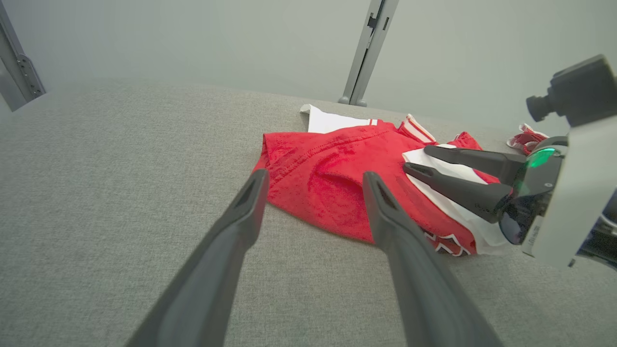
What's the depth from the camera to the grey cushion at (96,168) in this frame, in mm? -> 225 mm
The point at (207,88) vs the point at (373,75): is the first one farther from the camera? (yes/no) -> No
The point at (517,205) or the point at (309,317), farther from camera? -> The point at (309,317)
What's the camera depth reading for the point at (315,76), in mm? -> 769 mm
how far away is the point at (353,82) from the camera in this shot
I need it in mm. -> 795 mm
